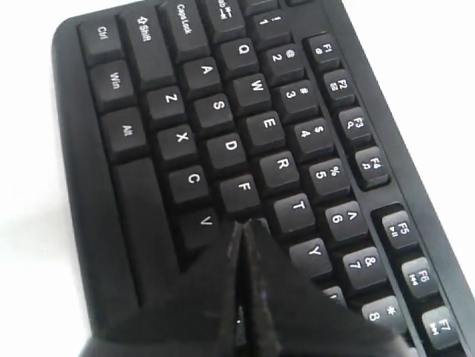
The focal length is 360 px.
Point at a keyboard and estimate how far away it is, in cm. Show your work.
Position in the image: (206, 111)
Edges: (67, 178), (419, 178)
Apparent size = 419 - 67 = 352 px
Actual size ≈ 15.2 cm
Distance = focal length × actual size / apparent size = 360 × 15.2 / 352 = 15.5 cm
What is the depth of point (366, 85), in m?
0.17
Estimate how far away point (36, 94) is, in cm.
18.0
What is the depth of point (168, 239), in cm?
14.7
